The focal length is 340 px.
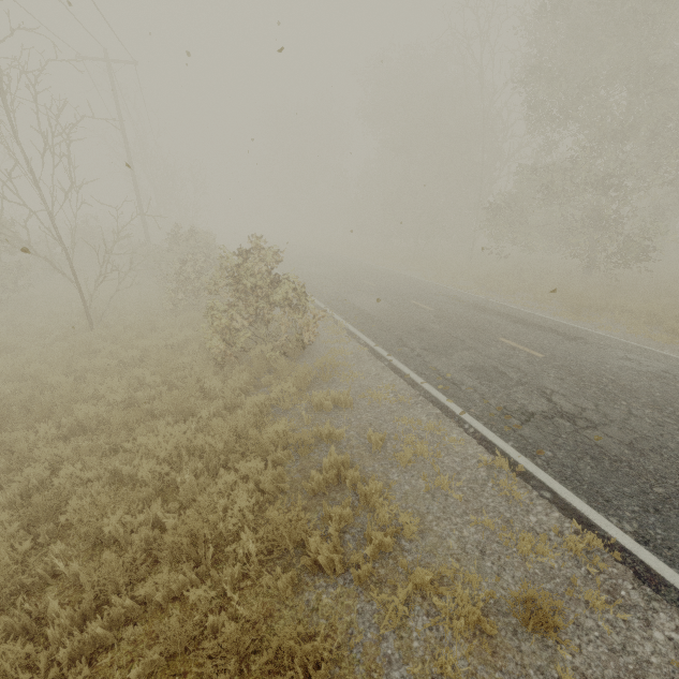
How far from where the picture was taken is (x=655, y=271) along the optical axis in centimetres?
1988

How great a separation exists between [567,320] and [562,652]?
40.3 ft

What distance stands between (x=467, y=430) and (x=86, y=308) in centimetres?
1229

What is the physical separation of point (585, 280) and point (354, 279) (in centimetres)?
1282

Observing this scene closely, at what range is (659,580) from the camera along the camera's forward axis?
381 cm

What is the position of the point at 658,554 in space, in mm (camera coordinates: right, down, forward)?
(3776, 2540, 4044)

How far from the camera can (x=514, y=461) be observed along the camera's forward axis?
561 cm

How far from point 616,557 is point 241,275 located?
347 inches

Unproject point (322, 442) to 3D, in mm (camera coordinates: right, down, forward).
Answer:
(-316, 1907, 6363)

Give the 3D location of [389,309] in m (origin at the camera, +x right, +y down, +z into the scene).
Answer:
(2.02, -1.20, 13.68)

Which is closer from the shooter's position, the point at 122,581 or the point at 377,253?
the point at 122,581

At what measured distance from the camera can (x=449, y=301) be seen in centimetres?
1465

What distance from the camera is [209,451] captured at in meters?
6.17

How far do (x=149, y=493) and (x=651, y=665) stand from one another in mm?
6192

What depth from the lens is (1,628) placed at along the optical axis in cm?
347

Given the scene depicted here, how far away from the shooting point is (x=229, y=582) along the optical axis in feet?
13.0

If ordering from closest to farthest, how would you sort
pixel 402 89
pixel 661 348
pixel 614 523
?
pixel 614 523
pixel 661 348
pixel 402 89

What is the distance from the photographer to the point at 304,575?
415 cm

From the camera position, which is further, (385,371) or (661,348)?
(661,348)

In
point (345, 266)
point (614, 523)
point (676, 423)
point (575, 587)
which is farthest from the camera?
point (345, 266)

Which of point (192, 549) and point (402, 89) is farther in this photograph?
point (402, 89)
